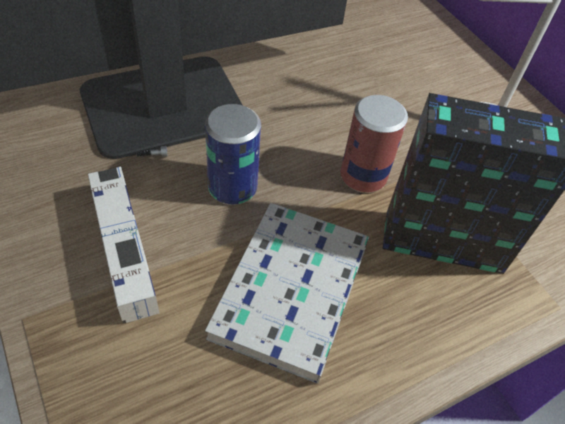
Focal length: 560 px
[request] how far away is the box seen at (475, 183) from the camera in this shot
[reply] approx. 59.2 cm
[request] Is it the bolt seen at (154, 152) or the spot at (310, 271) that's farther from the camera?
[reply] the bolt seen at (154, 152)
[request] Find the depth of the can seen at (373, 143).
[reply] approx. 69.1 cm
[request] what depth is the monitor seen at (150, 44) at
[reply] approx. 72.1 cm
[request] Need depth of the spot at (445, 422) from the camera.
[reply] approx. 128.2 cm
